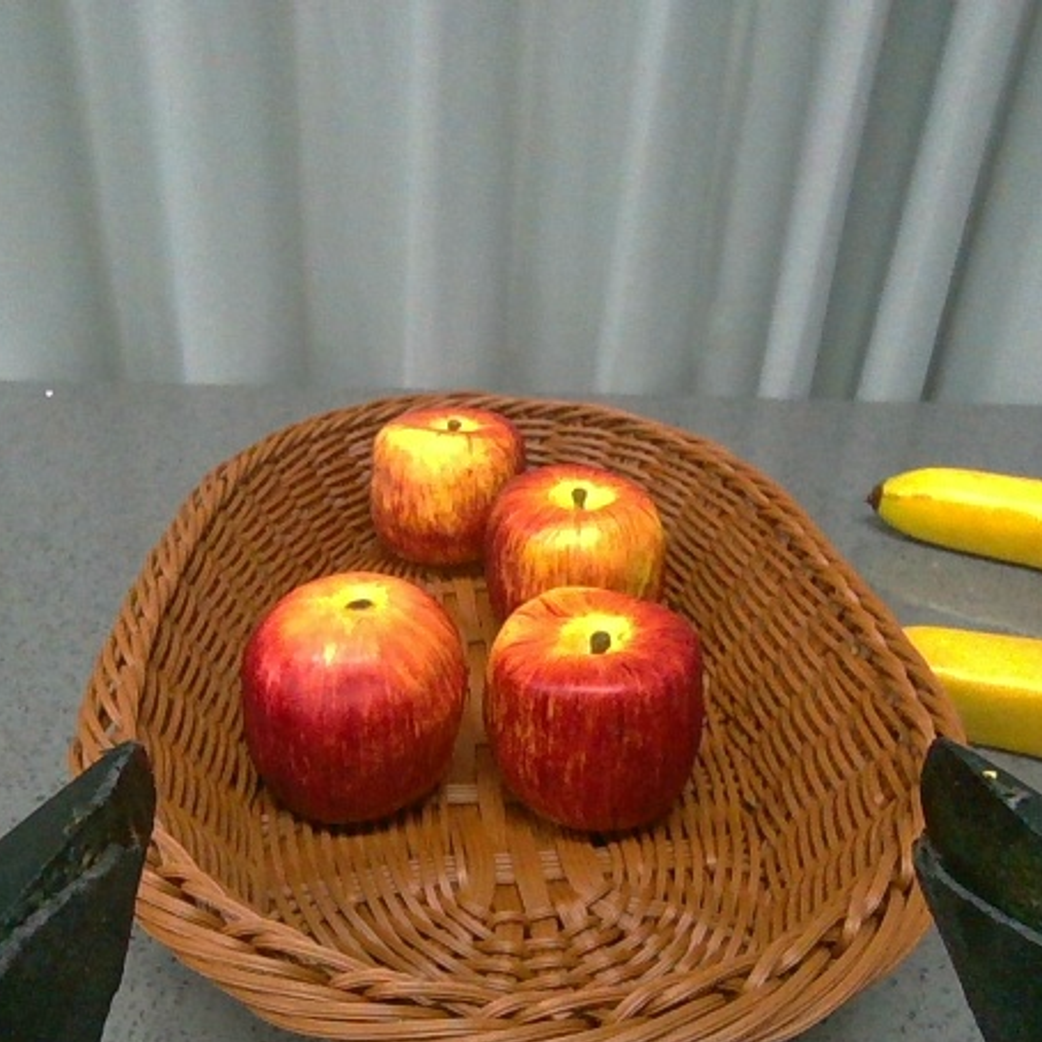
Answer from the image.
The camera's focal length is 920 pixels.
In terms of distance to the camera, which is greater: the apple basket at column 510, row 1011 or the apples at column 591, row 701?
apples
